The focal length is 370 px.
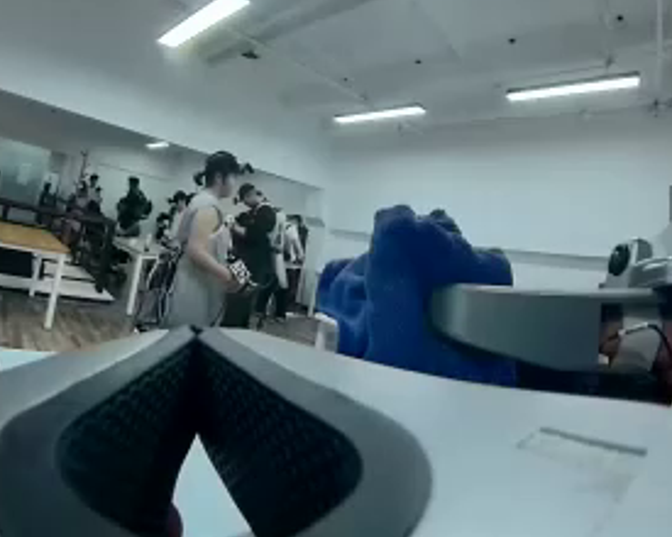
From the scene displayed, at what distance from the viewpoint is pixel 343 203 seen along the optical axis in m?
6.22

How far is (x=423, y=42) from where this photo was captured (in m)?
3.49

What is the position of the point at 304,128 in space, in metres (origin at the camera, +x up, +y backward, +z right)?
(2.245, -5.770, -0.430)

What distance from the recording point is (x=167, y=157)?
5.46 meters

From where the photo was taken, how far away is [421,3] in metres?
2.89

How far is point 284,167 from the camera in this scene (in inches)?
220.81

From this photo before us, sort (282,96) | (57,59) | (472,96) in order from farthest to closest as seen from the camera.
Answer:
(282,96) > (472,96) > (57,59)

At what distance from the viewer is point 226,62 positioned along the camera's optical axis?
4.13 meters

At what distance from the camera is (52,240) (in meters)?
2.76

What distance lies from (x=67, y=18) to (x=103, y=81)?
866 millimetres

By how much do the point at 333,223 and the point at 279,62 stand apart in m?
2.90

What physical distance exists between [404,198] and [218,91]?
314.7 cm

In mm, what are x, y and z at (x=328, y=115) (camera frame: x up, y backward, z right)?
(2377, -5644, -19)

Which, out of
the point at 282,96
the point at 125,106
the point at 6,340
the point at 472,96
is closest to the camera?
the point at 6,340

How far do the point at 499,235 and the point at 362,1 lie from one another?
3.41 metres

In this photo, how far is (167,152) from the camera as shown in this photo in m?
5.43

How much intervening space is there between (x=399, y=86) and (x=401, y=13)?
140.7cm

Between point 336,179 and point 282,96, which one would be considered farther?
point 336,179

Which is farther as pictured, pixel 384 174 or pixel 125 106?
pixel 384 174

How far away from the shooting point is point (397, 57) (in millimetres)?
3798

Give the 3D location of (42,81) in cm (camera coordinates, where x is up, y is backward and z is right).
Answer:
(181.0, -260.3, -293.8)

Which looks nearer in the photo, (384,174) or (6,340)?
(6,340)

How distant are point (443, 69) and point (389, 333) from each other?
4.56 meters
